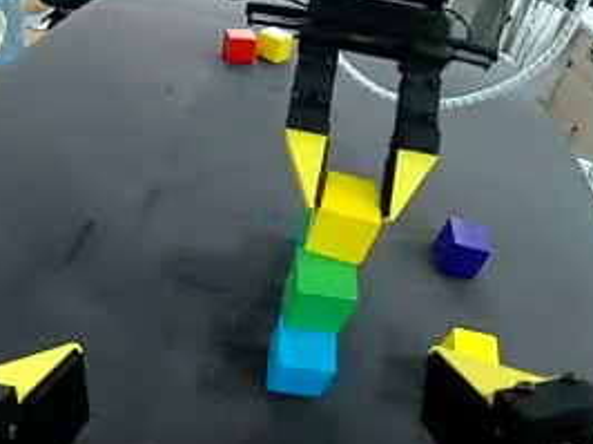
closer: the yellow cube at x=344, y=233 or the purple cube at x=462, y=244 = The yellow cube
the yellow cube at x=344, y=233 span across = 3.1 cm
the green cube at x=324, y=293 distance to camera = 21.5 cm
